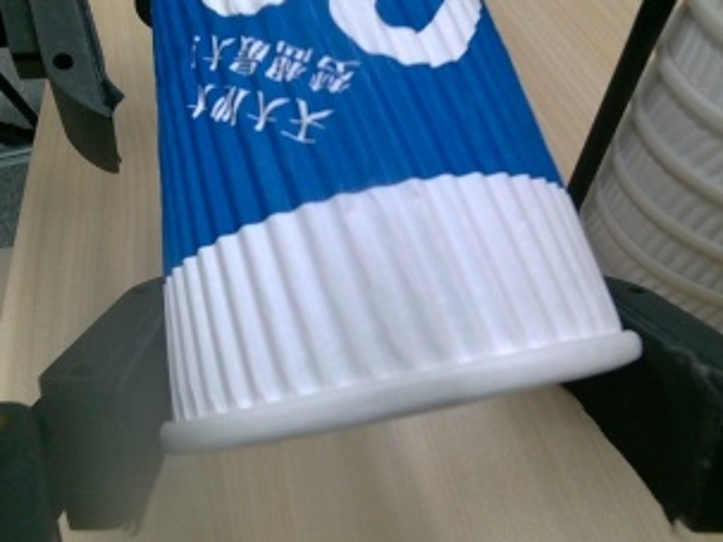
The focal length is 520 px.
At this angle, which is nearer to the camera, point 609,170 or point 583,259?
point 583,259

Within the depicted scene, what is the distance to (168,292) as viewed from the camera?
6.2 cm

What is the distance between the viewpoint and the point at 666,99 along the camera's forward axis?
0.129 m

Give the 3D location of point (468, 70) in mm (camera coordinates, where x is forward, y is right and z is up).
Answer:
(62, 13, 24)

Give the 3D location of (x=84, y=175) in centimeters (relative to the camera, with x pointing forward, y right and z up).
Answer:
(25.8, -14.2, 4.9)

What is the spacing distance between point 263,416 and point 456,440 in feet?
0.463

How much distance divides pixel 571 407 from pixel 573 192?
2.98 inches

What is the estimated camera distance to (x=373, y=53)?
58 millimetres

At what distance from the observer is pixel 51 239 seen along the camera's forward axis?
23.3cm

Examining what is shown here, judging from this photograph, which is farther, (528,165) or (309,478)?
(309,478)

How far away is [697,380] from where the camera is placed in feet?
0.222

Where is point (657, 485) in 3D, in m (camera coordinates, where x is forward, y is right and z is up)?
(0.077, 0.042, -0.031)

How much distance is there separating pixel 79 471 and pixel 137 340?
18mm

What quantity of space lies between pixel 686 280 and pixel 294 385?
13.0 centimetres

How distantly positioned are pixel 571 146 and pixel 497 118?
0.739ft

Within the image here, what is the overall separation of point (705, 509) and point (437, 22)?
7.1 centimetres

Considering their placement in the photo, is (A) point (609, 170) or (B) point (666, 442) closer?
(B) point (666, 442)

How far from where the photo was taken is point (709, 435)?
67mm

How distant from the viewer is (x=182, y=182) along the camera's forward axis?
6.1 centimetres

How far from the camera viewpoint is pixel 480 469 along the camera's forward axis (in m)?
0.174

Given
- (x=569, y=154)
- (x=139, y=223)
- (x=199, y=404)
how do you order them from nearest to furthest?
(x=199, y=404) < (x=139, y=223) < (x=569, y=154)

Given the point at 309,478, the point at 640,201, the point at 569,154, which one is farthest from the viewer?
the point at 569,154

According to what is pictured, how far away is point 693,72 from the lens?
120 millimetres
